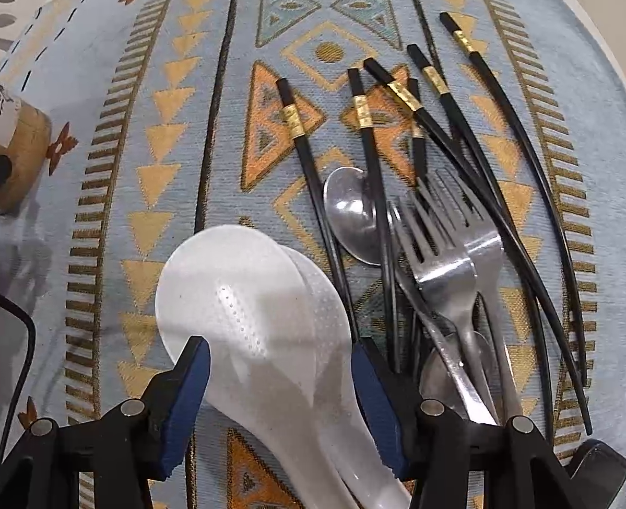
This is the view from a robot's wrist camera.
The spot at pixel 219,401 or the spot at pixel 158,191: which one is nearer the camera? spot at pixel 219,401
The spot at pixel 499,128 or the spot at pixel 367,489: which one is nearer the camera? spot at pixel 367,489
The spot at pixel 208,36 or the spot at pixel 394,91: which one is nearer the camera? spot at pixel 394,91
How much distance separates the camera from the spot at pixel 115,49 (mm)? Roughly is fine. 192
